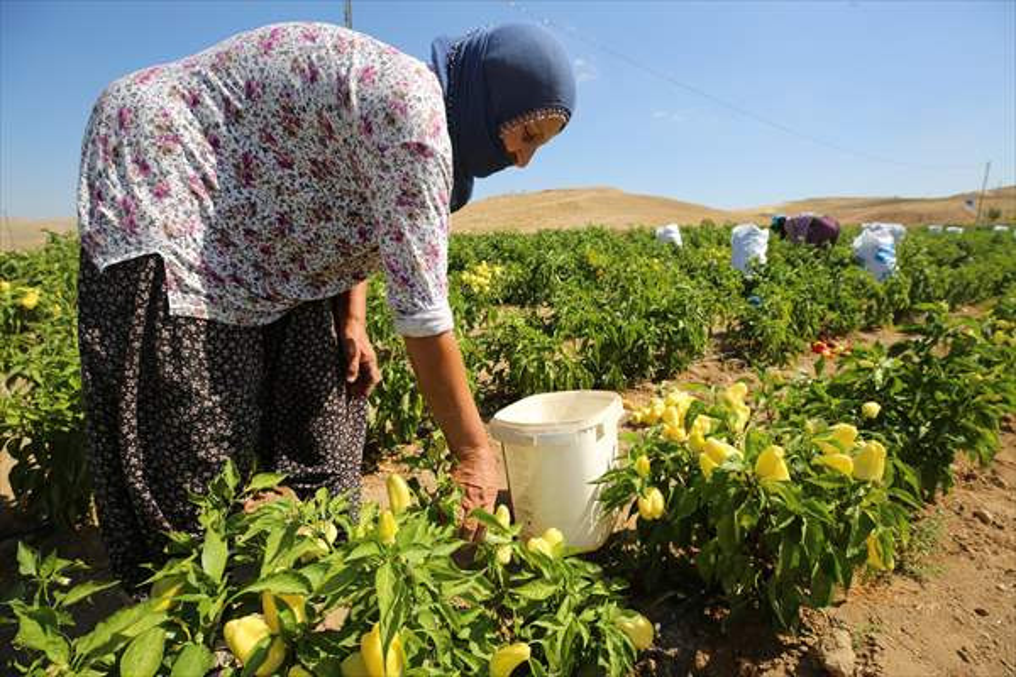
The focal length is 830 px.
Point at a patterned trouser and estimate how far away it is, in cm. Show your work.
Location: (200, 405)
Edge pixels: (85, 398), (366, 415)
Span in the image = √((366 - 85)² + (415 - 398)²) = 282 px
Real span ≈ 45.1 cm
Distance = focal length × real span / span in the image = 830 × 45.1 / 282 = 132.7 cm
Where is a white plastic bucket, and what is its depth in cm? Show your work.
Location: (559, 461)
Edge pixels: (556, 393), (569, 545)
Span in the image = √((569 - 556)² + (545 - 393)²) = 153 px
Real span ≈ 35.2 cm
Distance = focal length × real span / span in the image = 830 × 35.2 / 153 = 191.0 cm
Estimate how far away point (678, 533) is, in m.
1.800
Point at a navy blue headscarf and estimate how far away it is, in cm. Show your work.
Location: (496, 92)
Edge pixels: (452, 210), (534, 26)
Span in the image = √((534 - 452)² + (210 - 26)²) = 201 px
Real span ≈ 31.1 cm
Distance = focal length × real span / span in the image = 830 × 31.1 / 201 = 128.4 cm
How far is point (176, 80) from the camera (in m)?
1.252
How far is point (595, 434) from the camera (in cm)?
190.5
